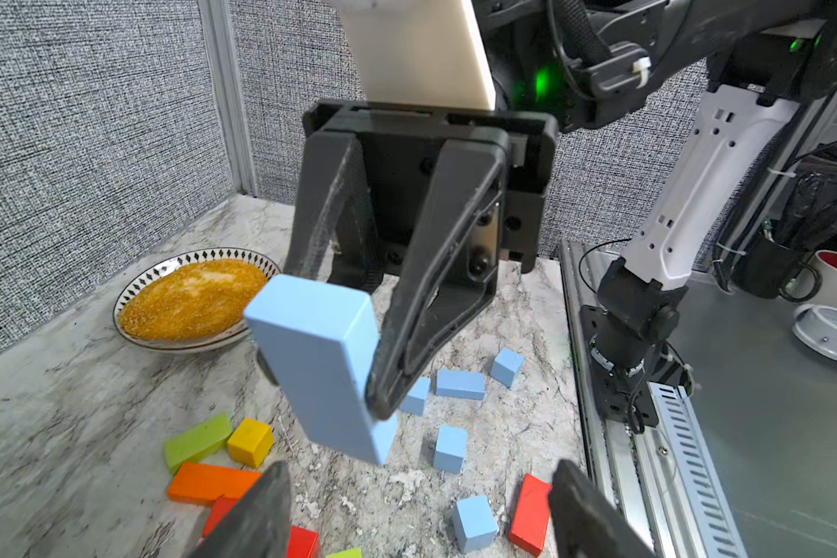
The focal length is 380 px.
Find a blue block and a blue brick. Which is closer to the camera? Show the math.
Blue block: pixel (310, 320), depth ≈ 10.0 cm
Blue brick: pixel (457, 384), depth ≈ 46.0 cm
Depths: 10.0 < 46.0
Answer: blue block
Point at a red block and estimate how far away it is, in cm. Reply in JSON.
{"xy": [303, 549], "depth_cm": 30.1}
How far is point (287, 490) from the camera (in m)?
0.096
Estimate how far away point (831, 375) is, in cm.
55.6
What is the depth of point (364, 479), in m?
0.375
